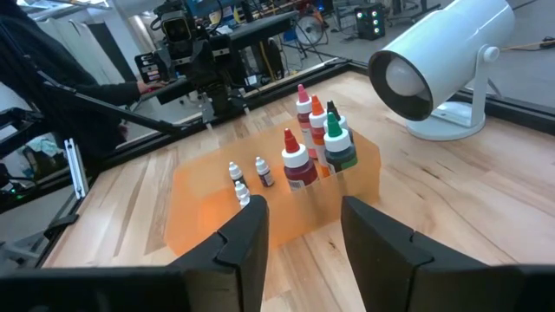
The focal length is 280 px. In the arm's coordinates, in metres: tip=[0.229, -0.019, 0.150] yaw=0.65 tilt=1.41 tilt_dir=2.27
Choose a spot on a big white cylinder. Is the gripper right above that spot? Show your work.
Big white cylinder: at (442, 60)
Spot straight below the gripper: below the picture
Offset right in the picture ≈ 0.175 m
Offset up in the picture ≈ 0.251 m
Picture right, in the arm's axes = (cos(yaw), sin(yaw)) = (cos(0.65), sin(0.65)) = (0.796, 0.605)
Picture up, in the arm's axes = (-sin(yaw), cos(yaw)) = (-0.605, 0.796)
Move = offset right * picture right + offset up * picture up = 0.175 * (0.796, 0.605) + 0.251 * (-0.605, 0.796) = (-0.013, 0.306) m
New position = tip + move = (0.229, -0.019) + (-0.013, 0.306) = (0.216, 0.287) m
Distance to move = sqrt((-0.013)^2 + 0.306^2) = 0.306 m
Lined up (within 0.02 m)? 0.306 >= 0.02, so no
